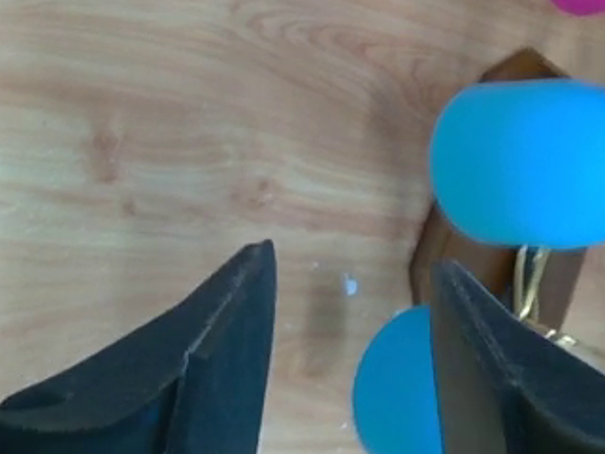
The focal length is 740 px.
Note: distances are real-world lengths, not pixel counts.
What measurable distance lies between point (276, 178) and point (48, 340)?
151 mm

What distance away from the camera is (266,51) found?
430 mm

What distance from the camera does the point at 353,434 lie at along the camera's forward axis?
46.9 cm

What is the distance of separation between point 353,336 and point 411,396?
14.3 cm

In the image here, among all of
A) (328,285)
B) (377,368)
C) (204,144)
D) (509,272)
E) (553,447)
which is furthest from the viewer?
(509,272)

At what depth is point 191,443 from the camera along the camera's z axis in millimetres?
80

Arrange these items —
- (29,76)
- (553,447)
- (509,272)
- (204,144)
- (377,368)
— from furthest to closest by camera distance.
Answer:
(509,272), (204,144), (29,76), (377,368), (553,447)

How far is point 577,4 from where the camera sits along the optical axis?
0.381m

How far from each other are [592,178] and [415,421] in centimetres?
12.7

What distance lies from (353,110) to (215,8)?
0.105 metres

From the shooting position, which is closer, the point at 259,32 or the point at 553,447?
the point at 553,447

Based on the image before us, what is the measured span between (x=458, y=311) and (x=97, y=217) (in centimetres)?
31.3

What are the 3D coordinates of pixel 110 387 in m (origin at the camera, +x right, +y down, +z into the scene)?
(-0.020, 0.017, 0.079)

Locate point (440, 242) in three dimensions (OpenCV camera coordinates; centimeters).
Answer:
(9.1, 1.0, 48.4)

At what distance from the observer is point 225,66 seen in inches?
16.49

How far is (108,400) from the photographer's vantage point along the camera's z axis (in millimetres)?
74

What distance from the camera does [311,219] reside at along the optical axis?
0.448 meters

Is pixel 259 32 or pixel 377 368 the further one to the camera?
pixel 259 32

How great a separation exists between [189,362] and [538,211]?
25.5 centimetres

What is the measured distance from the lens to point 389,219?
0.474 m

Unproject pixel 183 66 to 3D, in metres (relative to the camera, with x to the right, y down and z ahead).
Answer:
(-0.065, -0.089, 0.408)

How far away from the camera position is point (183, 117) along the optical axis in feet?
1.344

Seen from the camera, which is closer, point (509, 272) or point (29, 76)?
point (29, 76)
